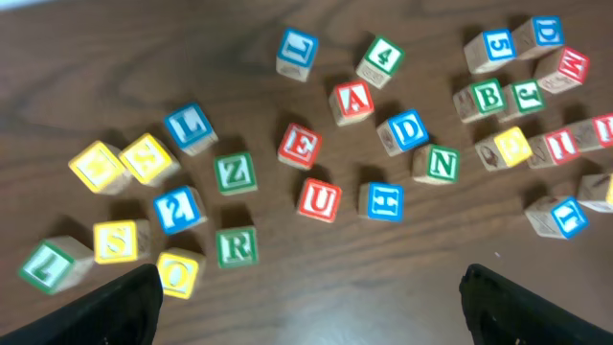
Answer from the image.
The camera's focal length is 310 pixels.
**Question:** Advance the TCP 27 centimetres along its approach direction: would it remain short of the yellow block at (511, 143)? Answer yes or no.
**Answer:** No.

**Question:** Tell me the gap between the fingertips and the blue-bordered wooden cube at (188, 125).
**Answer:** approx 20.0 centimetres

**Question:** For alignment with the yellow block at (511, 143), is a left correction of the hand required? Answer yes or no.
**Answer:** No.

